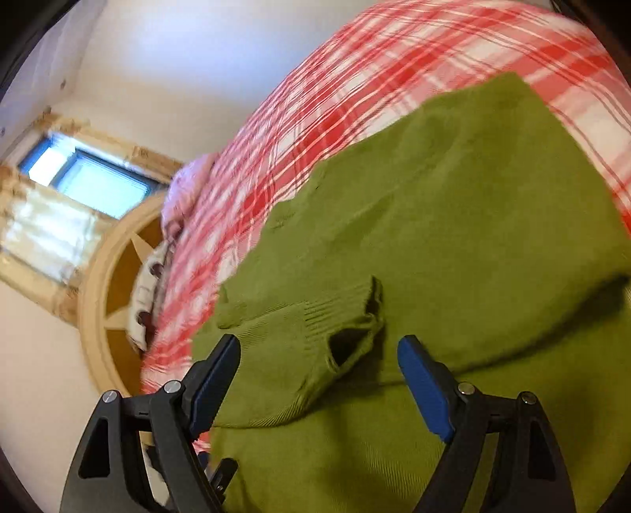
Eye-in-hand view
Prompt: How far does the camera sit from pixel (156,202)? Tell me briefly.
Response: Seen from the camera, pixel (156,202) lies at a depth of 1.489m.

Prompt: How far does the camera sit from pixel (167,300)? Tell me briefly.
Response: Seen from the camera, pixel (167,300) lies at a depth of 0.908m.

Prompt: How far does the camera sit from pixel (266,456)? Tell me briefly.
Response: Seen from the camera, pixel (266,456) lies at a depth of 0.171m.

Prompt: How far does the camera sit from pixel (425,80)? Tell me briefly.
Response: Seen from the camera, pixel (425,80) lies at a depth of 0.186m.

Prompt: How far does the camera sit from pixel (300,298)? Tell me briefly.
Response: Seen from the camera, pixel (300,298) lies at a depth of 0.207m.

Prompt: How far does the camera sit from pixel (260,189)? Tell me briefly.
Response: Seen from the camera, pixel (260,189) lies at a depth of 0.405m.

